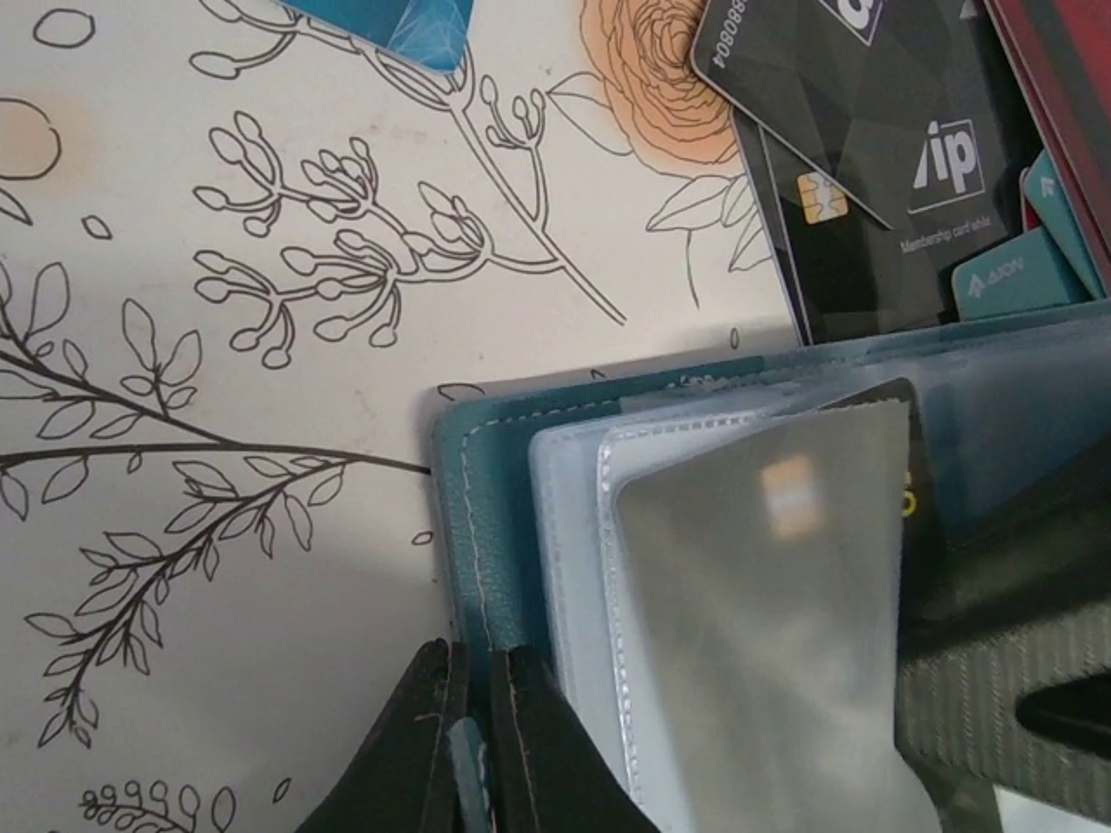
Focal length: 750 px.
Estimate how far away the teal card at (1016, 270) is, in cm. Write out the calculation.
True size ≈ 1.5 cm
Edges: (1011, 240), (1024, 312)
Apparent size = √((1024 − 1011)² + (312 − 240)²) = 73 px
Distance from the camera = focal length × true size / apparent size = 750 × 1.5 / 73 = 15.4 cm
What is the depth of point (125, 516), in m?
0.08
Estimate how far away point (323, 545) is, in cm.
9.2
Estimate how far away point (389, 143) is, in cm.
9.7
